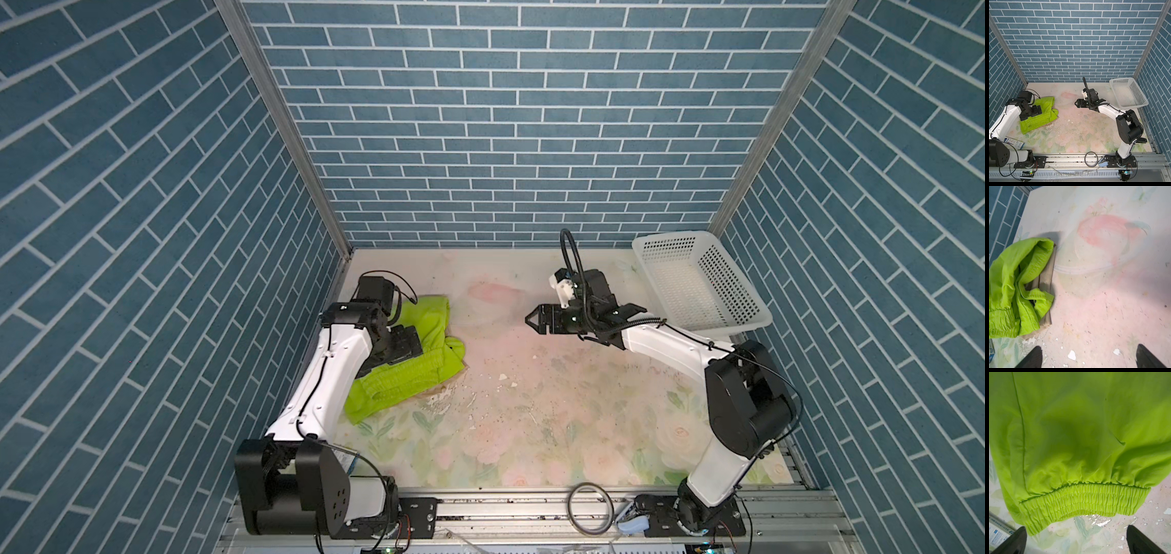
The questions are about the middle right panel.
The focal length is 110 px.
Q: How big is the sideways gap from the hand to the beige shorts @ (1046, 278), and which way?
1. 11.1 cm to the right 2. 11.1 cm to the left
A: 2
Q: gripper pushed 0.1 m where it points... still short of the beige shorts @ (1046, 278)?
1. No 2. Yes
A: 2
